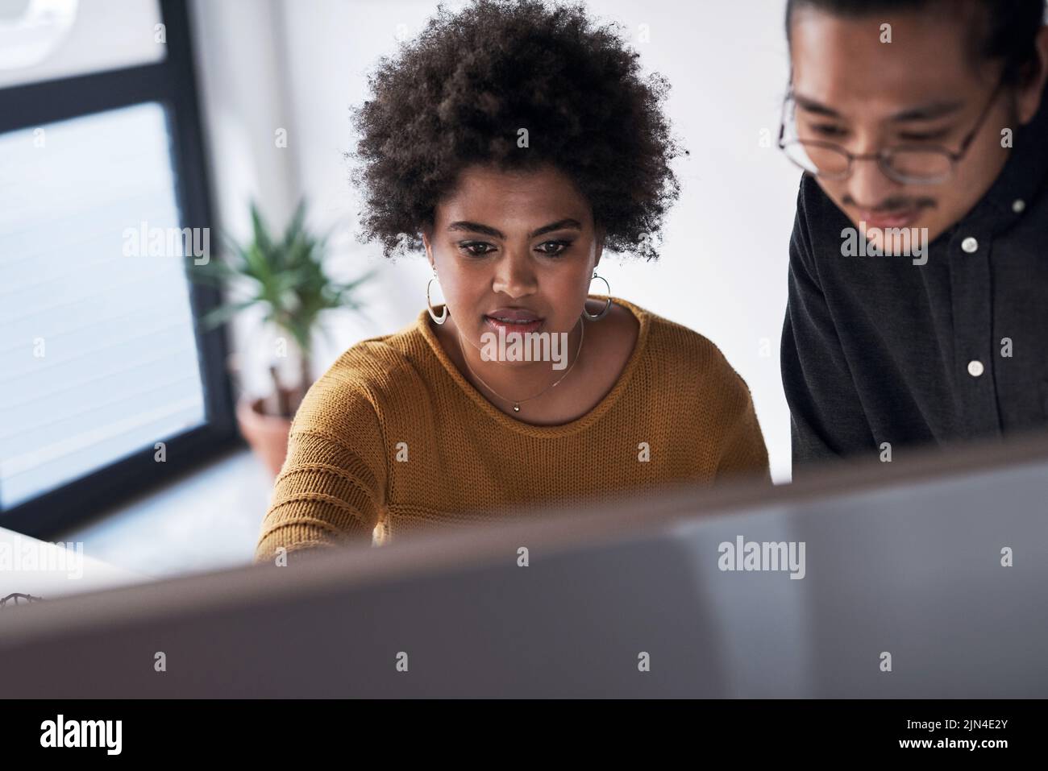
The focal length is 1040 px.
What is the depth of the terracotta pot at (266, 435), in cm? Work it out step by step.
Edge pixels: (239, 404), (282, 467)
Real size ≈ 19.9 cm
Size in the image = √((282 - 239)² + (467 - 404)²) = 76 px
Depth = focal length · real size / size in the image = 1040 · 19.9 / 76 = 272.3 cm
